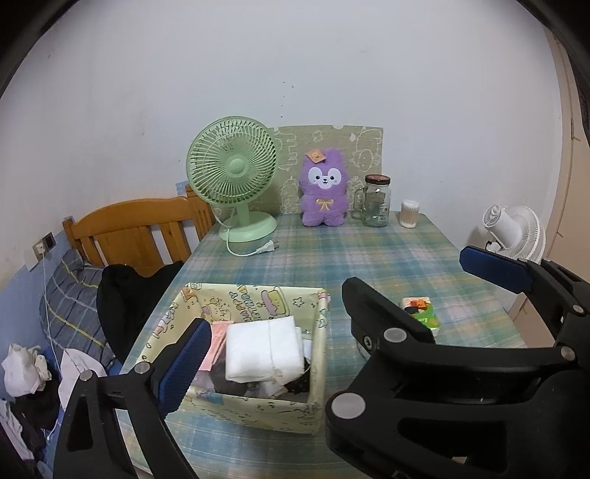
Question: where is the purple plush toy relative to the camera? answer as x, y, z in metres, using x forward, y left, z up.
Answer: (0.588, -0.069, 0.210)

Question: Compute the position of the green fan relative to the camera in metres. Axis convention: x forward, y left, z up.
Answer: (0.440, 0.140, 0.216)

